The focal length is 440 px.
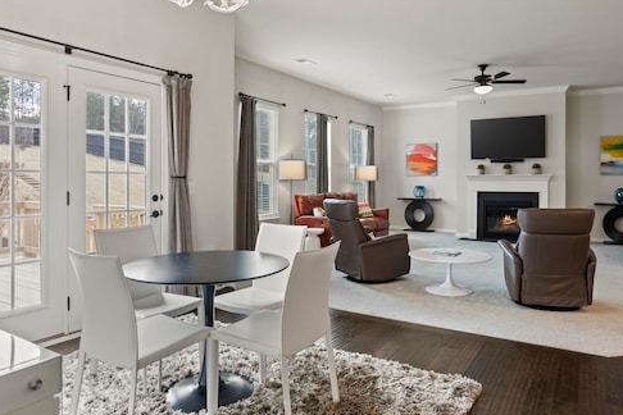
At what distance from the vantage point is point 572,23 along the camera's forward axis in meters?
4.64

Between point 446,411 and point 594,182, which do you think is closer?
point 446,411

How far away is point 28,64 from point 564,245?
4492mm

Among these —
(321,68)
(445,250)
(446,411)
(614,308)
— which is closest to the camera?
(446,411)

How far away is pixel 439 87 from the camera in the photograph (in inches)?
319

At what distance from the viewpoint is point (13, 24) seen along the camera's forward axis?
3039 mm

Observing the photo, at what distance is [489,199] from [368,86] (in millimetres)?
3343

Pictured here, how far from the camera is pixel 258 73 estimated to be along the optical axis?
682 centimetres

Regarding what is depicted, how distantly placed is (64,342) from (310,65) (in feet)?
16.4

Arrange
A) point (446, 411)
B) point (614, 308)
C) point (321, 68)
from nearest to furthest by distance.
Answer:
1. point (446, 411)
2. point (614, 308)
3. point (321, 68)

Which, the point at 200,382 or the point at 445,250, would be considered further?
the point at 445,250

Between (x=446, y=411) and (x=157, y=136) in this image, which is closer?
(x=446, y=411)

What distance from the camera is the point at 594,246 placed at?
7637 mm

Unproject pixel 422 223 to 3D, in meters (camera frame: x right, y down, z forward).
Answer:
(2.55, 0.36, 9.90)

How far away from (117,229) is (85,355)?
3.09ft

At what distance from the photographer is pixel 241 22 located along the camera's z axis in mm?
4947

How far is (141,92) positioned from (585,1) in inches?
170

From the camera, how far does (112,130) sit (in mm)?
3718

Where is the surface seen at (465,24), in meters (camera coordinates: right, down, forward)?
(1.77, -2.10, 4.80)

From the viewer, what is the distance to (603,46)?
17.8 feet

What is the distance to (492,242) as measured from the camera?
27.6 ft

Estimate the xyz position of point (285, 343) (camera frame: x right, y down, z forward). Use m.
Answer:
(-0.12, 0.65, 2.14)

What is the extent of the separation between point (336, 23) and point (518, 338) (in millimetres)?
3730
